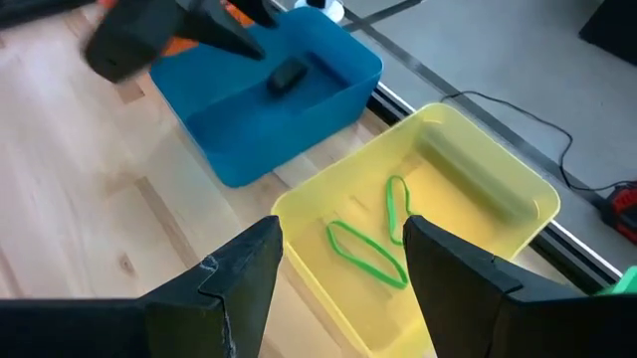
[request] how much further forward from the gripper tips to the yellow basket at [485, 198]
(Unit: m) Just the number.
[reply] 0.170
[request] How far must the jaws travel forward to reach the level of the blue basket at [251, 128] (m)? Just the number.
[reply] 0.234
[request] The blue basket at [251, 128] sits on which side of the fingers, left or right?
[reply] left
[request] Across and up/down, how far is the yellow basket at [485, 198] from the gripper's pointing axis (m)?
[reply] 0.141 right, 0.065 down
